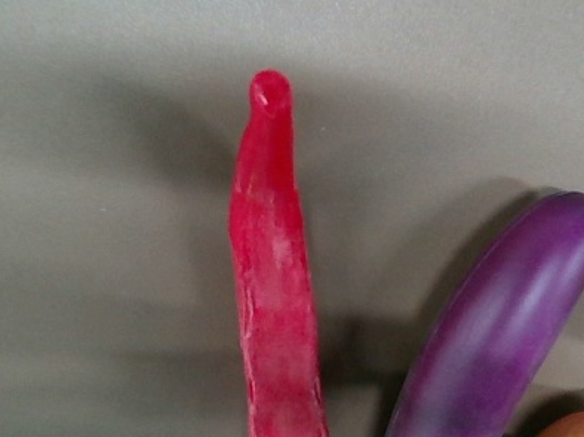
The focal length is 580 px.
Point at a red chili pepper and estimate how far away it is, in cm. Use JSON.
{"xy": [280, 323], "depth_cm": 18.7}
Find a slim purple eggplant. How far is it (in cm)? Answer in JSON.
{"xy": [480, 396], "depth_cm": 18.9}
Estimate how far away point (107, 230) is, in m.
0.18
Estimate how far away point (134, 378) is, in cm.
20.5
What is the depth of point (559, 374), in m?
0.24
